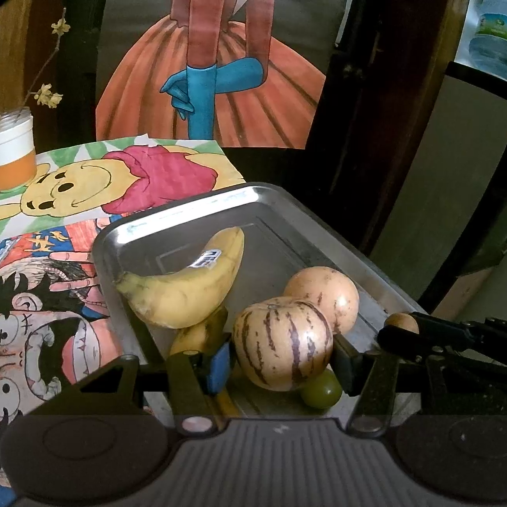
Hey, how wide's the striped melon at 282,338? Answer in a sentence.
From the image, the width of the striped melon at 282,338 is estimated at 1.7 inches.
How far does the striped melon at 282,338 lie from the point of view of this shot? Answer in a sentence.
The picture puts the striped melon at 282,338 at a depth of 4.6 inches.
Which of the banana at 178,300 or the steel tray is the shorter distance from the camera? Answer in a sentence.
When the banana at 178,300 and the steel tray are compared by distance to the camera, the closer is the banana.
